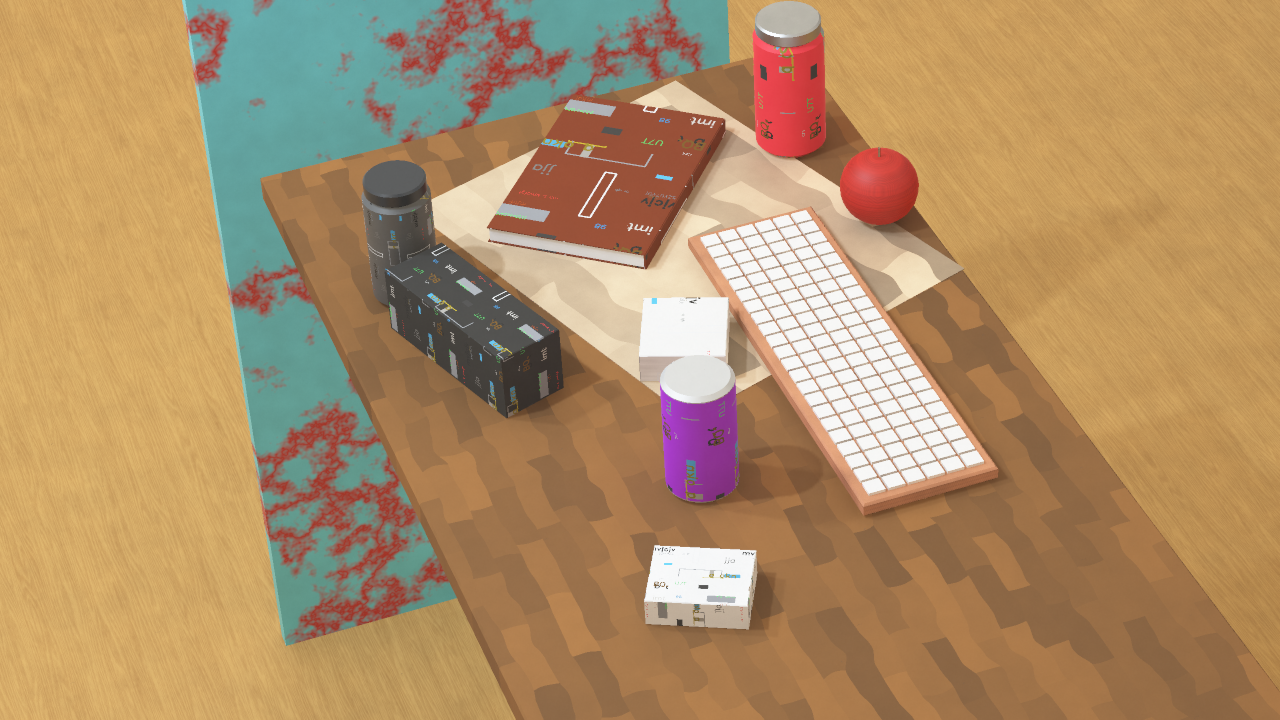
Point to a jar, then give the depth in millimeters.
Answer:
(395, 217), 3149 millimeters

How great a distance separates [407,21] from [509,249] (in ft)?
1.49

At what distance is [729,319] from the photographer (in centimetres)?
317.6

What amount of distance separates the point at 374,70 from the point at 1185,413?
4.213 feet

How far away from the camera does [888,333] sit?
312.9 cm

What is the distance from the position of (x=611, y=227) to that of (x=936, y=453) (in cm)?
46.4

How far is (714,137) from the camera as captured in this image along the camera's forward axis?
3394 millimetres

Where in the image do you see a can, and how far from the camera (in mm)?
(699, 428), 2921 mm

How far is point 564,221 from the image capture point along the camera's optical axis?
10.800 ft

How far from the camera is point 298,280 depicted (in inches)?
149.23

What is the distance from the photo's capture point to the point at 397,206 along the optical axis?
3145mm

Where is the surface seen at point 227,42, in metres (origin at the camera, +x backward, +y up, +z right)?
(-3.576, 0.338, -0.440)

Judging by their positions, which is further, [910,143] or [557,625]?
[910,143]

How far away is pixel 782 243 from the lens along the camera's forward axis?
10.653ft

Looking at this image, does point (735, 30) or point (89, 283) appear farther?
point (735, 30)

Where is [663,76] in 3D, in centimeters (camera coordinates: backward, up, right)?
(-380.3, 32.1, 2.7)

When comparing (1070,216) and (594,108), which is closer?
(594,108)

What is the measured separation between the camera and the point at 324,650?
4.09 m

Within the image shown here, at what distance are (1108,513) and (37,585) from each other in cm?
173.3
